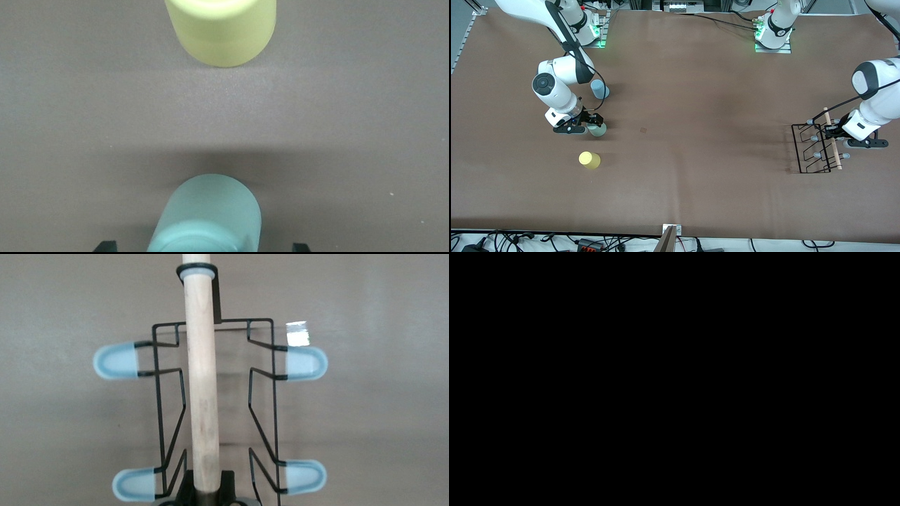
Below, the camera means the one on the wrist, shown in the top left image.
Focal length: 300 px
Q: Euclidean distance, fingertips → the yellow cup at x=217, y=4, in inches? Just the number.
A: 5.0
